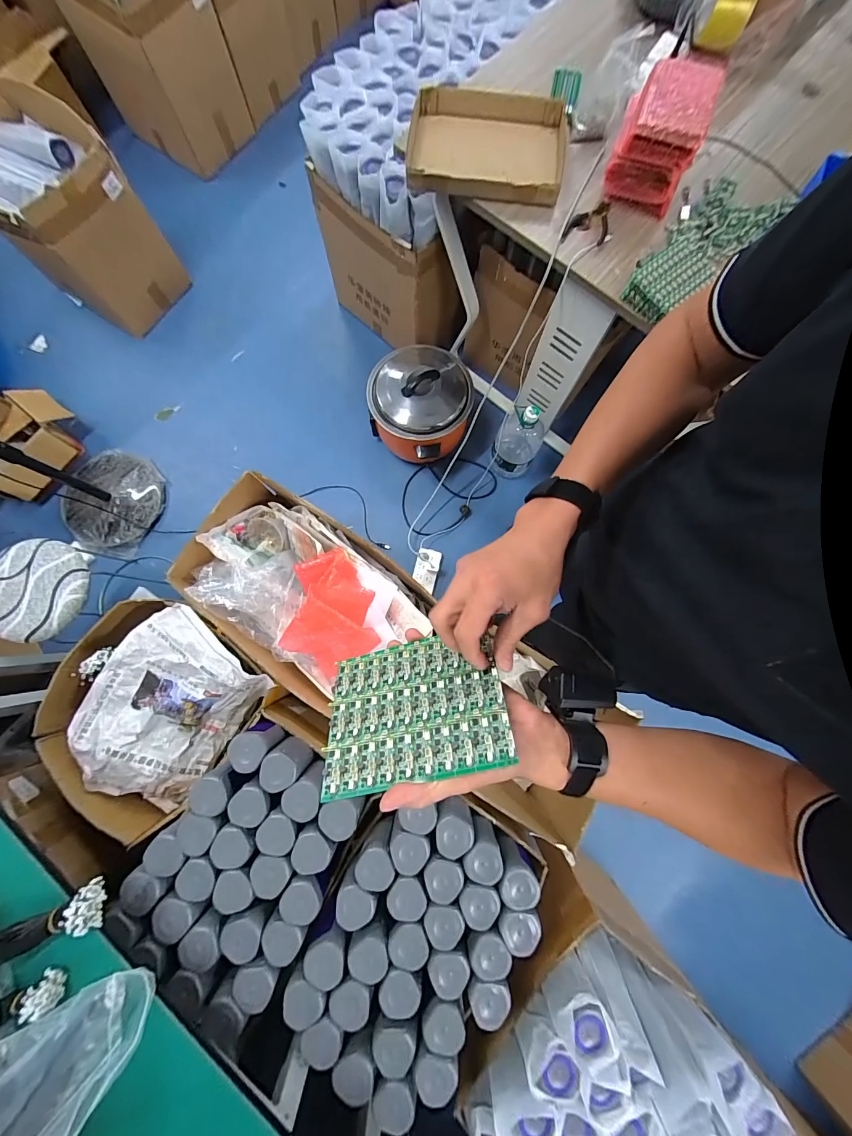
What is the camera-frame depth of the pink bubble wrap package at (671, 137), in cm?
84.8
